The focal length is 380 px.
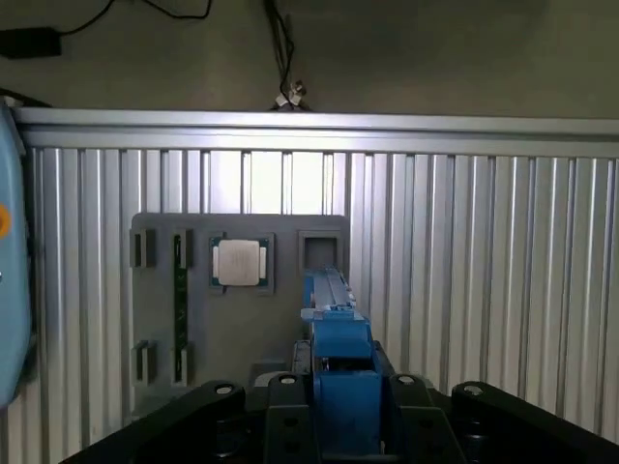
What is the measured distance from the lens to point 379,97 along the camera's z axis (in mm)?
1172

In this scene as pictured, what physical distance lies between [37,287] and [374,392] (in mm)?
380

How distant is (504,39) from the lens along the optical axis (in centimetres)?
117.4

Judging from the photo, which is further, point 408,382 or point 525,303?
point 525,303

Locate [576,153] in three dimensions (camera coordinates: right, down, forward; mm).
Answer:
(262, -81, 368)

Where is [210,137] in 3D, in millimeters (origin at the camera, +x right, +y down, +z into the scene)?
(-94, -94, 362)

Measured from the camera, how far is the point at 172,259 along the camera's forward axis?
1.094ft

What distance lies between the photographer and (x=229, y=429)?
96 mm

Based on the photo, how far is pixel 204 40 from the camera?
116.7 centimetres

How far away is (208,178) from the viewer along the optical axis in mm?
365

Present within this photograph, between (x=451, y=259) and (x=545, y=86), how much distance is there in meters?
1.127

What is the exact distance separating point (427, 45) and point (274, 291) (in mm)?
1105

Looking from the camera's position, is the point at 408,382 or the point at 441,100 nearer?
the point at 408,382

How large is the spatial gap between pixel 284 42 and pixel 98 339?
3.515 ft

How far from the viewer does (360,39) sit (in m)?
1.166

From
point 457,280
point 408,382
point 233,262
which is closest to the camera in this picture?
point 408,382

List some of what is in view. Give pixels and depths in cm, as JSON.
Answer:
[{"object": "bench", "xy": [485, 242], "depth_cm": 37.1}, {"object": "tray", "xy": [242, 330], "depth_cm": 36.6}]

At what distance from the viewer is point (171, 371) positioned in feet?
1.122
